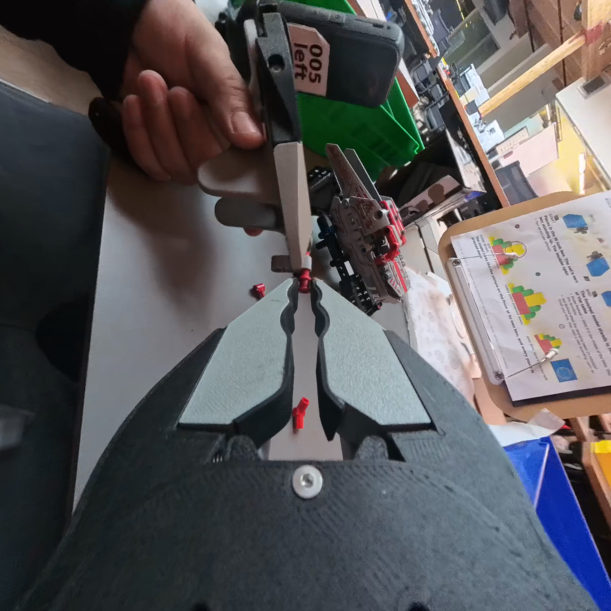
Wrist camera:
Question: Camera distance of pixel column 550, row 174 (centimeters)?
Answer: 435.5 cm

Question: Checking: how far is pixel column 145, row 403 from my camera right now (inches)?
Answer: 2.7 in

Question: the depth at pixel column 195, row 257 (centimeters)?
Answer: 19.3 cm

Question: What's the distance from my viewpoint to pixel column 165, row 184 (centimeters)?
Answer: 19.6 cm

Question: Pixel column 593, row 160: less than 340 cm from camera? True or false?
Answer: false

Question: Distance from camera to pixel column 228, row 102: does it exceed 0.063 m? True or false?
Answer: true

